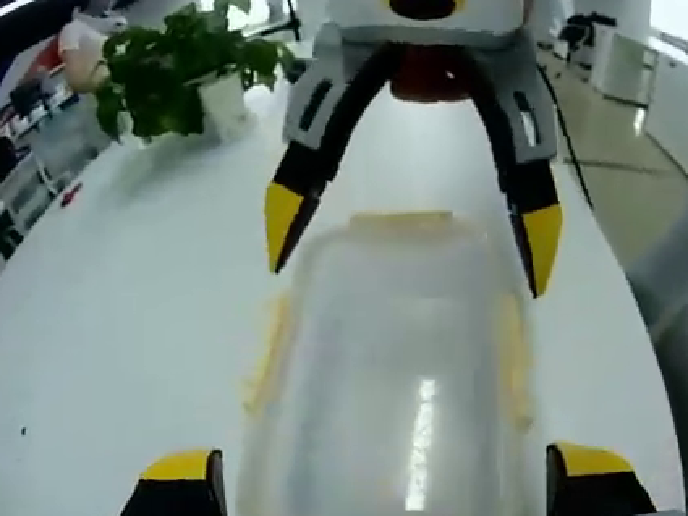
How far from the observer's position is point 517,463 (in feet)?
0.482

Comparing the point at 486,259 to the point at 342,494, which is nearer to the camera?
the point at 342,494

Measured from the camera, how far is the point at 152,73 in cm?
42.3

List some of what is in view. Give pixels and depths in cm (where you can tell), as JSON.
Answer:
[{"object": "clear plastic container", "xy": [392, 387]}, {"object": "potted plant", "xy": [177, 65], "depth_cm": 42.9}, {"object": "white table", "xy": [102, 338], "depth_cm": 28.5}]

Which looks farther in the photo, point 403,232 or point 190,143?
point 190,143

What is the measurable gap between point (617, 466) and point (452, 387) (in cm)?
13.5

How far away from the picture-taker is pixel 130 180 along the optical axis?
581mm

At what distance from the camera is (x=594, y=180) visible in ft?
5.040

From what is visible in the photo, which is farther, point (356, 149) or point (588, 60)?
point (588, 60)

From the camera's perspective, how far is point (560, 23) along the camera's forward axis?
246.1cm

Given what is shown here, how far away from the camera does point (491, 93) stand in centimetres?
13.3

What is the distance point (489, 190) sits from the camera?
1.056 feet

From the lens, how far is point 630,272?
215 mm

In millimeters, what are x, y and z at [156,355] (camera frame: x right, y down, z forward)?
(-165, 78, 257)

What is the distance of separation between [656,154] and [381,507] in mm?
2866

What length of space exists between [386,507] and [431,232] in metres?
0.220

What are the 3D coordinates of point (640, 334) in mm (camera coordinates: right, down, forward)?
(214, 50, 177)

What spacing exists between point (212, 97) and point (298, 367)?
48.0cm
